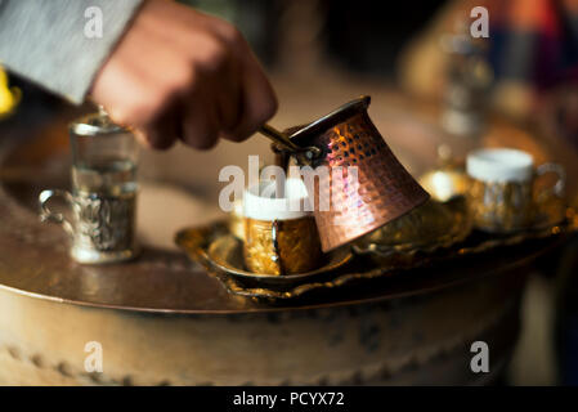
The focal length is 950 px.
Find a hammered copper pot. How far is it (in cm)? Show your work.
Position in the image: (371, 182)
Edges: (336, 110), (371, 231)
Apparent size = sqrt((371 - 336)^2 + (231 - 110)^2) = 126 px
Real size ≈ 7.4 cm
Depth = focal length * real size / apparent size = 950 * 7.4 / 126 = 55.8 cm
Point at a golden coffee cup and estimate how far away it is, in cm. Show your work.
Position in the image: (509, 188)
Edges: (469, 192), (564, 184)
Apparent size = sqrt((564 - 469)^2 + (192 - 184)^2) = 95 px
Real size ≈ 6.9 cm
Depth = focal length * real size / apparent size = 950 * 6.9 / 95 = 69.0 cm
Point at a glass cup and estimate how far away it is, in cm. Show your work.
Position in the image: (99, 192)
Edges: (97, 263), (101, 112)
Apparent size = sqrt((101 - 97)^2 + (263 - 112)^2) = 151 px
Real size ≈ 10.2 cm
Depth = focal length * real size / apparent size = 950 * 10.2 / 151 = 64.2 cm
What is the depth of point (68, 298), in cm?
59.4
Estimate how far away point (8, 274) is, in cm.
62.4
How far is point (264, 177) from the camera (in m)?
0.617
